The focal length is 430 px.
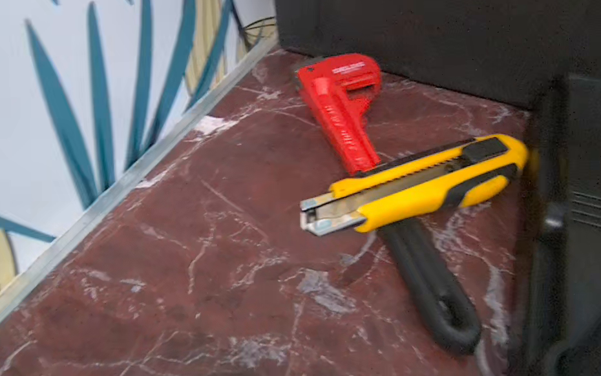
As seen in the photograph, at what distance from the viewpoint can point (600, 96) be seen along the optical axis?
10.33 inches

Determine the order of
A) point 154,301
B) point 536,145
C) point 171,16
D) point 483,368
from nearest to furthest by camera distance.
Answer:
point 483,368, point 154,301, point 536,145, point 171,16

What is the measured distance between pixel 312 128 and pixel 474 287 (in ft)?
0.479

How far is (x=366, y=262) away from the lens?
0.236 m

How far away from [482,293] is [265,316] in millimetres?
109

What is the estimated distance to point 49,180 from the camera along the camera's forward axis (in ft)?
0.955

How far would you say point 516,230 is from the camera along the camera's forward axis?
0.246m

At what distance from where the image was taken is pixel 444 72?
0.323 meters

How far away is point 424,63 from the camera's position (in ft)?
1.066

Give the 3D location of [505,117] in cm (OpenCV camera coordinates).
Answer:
(14.2, -4.5, 31.2)

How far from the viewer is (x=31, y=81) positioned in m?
0.259

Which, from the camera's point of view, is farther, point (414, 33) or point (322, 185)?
point (414, 33)

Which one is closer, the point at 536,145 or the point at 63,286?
the point at 63,286

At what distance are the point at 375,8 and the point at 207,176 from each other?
0.532 ft

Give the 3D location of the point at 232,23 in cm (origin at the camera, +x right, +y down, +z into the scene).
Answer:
(-6.8, -15.3, 43.2)

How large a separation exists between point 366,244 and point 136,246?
5.17 inches

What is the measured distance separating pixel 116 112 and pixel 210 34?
126 millimetres

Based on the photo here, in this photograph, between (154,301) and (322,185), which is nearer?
(154,301)

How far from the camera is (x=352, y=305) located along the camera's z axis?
219mm

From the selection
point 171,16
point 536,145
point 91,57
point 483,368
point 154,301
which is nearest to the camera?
point 483,368

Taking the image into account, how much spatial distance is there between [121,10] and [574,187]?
29.8cm

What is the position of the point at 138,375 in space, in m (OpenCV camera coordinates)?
(-0.076, 0.082, 0.198)

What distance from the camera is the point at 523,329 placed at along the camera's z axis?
0.190m
